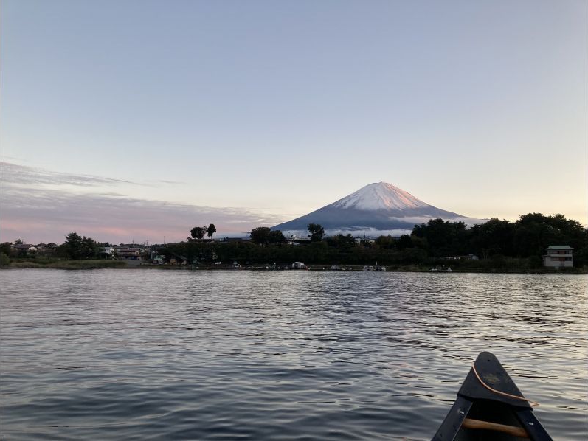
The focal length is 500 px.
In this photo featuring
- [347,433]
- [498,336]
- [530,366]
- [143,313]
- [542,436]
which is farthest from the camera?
[143,313]

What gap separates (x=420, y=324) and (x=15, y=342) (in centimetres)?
1804

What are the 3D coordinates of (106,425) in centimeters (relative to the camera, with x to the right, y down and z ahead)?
(-342, 374, 909)

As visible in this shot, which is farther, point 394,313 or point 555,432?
point 394,313

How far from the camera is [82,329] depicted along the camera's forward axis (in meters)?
21.8

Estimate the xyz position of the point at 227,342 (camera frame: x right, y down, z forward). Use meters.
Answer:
(-2.45, 4.52, 18.40)

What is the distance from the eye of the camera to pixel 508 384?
8119 mm

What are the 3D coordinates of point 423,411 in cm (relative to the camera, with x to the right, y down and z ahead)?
(262, 385, 1006)

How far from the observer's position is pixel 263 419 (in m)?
9.47

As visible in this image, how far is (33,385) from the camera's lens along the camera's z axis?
12024 millimetres

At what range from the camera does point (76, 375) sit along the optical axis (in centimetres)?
1292

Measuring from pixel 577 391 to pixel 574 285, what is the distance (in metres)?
64.7

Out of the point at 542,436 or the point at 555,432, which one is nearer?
the point at 542,436

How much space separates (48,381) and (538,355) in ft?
48.8

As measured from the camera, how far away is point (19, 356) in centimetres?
1542

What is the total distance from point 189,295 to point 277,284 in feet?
77.5

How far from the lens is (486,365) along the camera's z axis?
29.2 ft

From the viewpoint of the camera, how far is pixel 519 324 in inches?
1000

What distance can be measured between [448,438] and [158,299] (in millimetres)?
36482

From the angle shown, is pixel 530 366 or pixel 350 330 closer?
pixel 530 366

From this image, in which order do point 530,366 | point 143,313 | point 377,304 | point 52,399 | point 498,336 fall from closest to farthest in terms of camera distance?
point 52,399 < point 530,366 < point 498,336 < point 143,313 < point 377,304

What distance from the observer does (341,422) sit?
9358 millimetres

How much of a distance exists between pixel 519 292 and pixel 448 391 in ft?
154
